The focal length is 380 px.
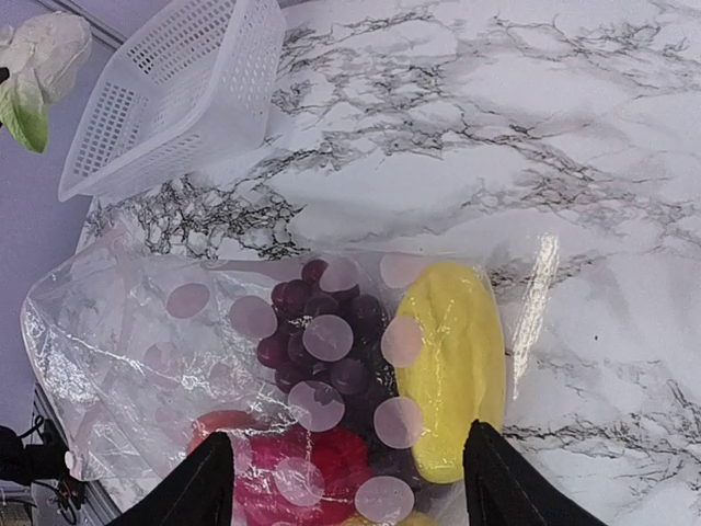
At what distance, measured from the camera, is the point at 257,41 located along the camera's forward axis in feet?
1.057

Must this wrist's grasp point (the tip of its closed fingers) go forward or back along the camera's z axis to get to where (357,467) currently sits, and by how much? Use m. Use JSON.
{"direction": "forward", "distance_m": 0.062}

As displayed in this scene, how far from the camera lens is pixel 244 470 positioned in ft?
0.534

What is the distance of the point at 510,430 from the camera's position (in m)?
0.194

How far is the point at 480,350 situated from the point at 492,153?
0.144 meters

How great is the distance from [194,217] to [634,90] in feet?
1.401

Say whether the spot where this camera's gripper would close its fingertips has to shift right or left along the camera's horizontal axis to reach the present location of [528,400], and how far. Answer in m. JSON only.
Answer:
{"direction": "right", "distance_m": 0.110}

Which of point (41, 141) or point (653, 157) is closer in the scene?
point (653, 157)

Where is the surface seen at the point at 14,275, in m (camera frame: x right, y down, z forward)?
(-0.620, 0.030, 0.530)

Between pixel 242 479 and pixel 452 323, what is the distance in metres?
0.130

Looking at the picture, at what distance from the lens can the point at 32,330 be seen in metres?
0.228

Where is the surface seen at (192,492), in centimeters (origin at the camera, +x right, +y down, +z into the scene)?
(-3.1, 4.9, 6.5)

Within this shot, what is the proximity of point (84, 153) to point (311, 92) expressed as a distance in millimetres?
355

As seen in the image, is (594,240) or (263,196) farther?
(263,196)

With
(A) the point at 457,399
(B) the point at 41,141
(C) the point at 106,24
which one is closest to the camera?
(A) the point at 457,399

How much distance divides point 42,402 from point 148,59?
671 mm

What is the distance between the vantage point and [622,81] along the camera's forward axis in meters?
0.200

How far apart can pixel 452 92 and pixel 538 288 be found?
16.5cm

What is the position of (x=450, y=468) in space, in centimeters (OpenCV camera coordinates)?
(4.9, 9.4, 14.8)

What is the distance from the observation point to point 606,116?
0.669ft

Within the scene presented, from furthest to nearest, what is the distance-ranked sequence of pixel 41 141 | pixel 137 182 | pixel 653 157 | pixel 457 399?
pixel 137 182
pixel 41 141
pixel 653 157
pixel 457 399

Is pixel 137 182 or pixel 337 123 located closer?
pixel 337 123

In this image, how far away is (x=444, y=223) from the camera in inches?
9.82

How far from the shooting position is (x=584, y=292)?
19.3cm

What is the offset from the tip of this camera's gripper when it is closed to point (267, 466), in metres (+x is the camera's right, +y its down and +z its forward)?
(-0.036, 0.046, 0.065)

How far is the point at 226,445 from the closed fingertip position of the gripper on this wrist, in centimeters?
3.2

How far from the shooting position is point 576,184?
0.682 feet
